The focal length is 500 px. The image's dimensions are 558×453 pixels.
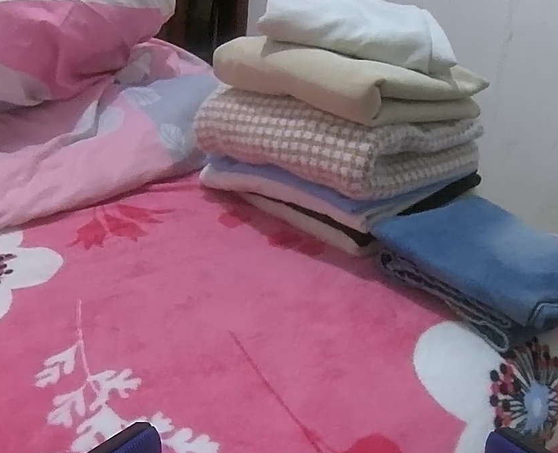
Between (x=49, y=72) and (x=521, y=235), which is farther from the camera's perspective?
(x=49, y=72)

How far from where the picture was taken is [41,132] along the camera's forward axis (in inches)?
28.09

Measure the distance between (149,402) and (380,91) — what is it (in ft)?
1.034

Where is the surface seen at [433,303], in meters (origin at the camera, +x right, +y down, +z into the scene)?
(0.142, 0.069, 0.447)

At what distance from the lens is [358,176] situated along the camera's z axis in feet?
1.455

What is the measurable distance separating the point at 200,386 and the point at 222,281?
0.153 meters

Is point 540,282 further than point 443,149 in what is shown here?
No

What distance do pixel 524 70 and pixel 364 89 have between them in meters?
1.070

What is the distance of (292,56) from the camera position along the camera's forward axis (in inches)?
18.97

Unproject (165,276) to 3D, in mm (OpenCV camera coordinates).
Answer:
(-112, 47, 486)

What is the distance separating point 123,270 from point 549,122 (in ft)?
3.909

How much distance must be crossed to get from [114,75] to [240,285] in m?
0.567

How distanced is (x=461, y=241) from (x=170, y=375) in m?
0.290

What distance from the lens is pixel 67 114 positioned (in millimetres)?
742

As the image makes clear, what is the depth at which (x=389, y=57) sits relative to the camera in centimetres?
48.4

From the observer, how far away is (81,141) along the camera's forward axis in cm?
70.2

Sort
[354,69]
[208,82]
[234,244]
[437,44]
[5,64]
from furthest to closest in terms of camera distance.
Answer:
[208,82]
[5,64]
[234,244]
[437,44]
[354,69]

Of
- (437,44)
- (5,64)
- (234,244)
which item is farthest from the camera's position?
(5,64)

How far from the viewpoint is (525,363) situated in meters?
0.379

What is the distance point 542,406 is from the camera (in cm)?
36.3

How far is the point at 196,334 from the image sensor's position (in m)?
0.399

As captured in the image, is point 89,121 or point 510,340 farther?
point 89,121

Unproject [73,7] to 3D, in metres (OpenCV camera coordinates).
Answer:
(-0.305, -0.333, 0.655)
